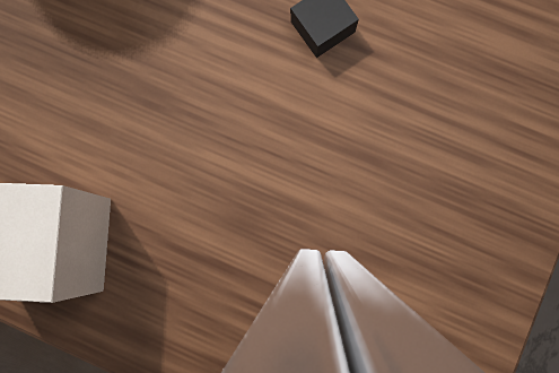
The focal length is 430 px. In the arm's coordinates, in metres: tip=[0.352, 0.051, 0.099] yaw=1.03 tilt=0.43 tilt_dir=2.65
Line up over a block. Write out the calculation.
Block: at (323, 19)
Spot straight below the gripper: (310, 257)
Error right in the picture ≈ 0.002 m
Error up in the picture ≈ 0.096 m
Picture right, in the arm's axes = (cos(yaw), sin(yaw)) = (cos(1.03), sin(1.03)) = (0.515, 0.857)
Picture up, in the arm's axes = (-sin(yaw), cos(yaw)) = (-0.857, 0.515)
Move = error right × picture right + error up × picture up = 0.002 × (0.515, 0.857) + 0.096 × (-0.857, 0.515) = (-0.081, 0.051) m
Target = tip + move = (0.352, 0.051) + (-0.081, 0.051) = (0.271, 0.102) m
Distance to move = √((-0.081)² + 0.051²) = 0.096 m
Already lined up (within 0.02 m)? 0.096 ≥ 0.02, so no
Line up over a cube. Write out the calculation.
Cube: at (23, 242)
Spot straight below the gripper: (310, 257)
Error right in the picture ≈ -0.096 m
Error up in the picture ≈ 0.002 m
Picture right, in the arm's axes = (cos(yaw), sin(yaw)) = (cos(1.03), sin(1.03)) = (0.515, 0.857)
Picture up, in the arm's axes = (-sin(yaw), cos(yaw)) = (-0.857, 0.515)
Move = error right × picture right + error up × picture up = -0.096 × (0.515, 0.857) + 0.002 × (-0.857, 0.515) = (-0.051, -0.081) m
Target = tip + move = (0.352, 0.051) + (-0.051, -0.081) = (0.301, -0.030) m
Distance to move = √((-0.051)² + (-0.081)²) = 0.096 m
Already lined up (within 0.02 m)? 0.096 ≥ 0.02, so no
